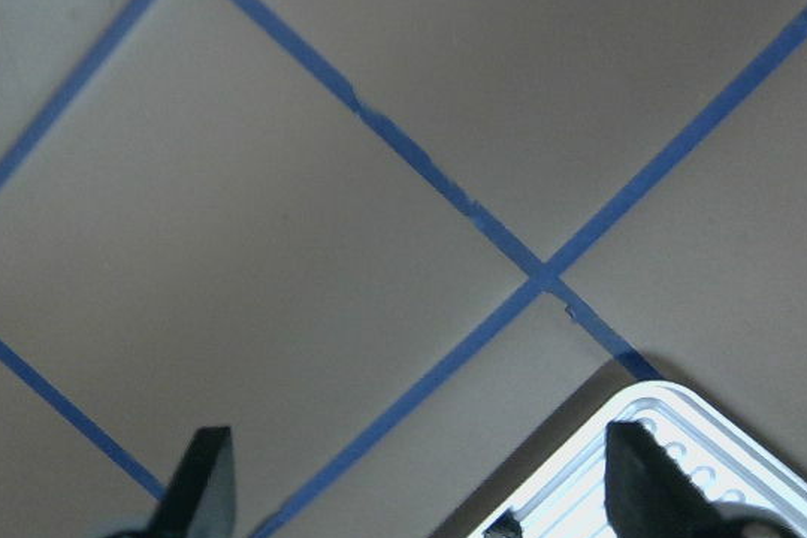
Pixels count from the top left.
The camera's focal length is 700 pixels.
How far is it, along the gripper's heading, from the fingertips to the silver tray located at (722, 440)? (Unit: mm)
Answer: 179 mm.
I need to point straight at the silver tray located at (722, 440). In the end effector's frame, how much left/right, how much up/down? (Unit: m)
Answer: 0.166 m to the right, then 0.083 m down.
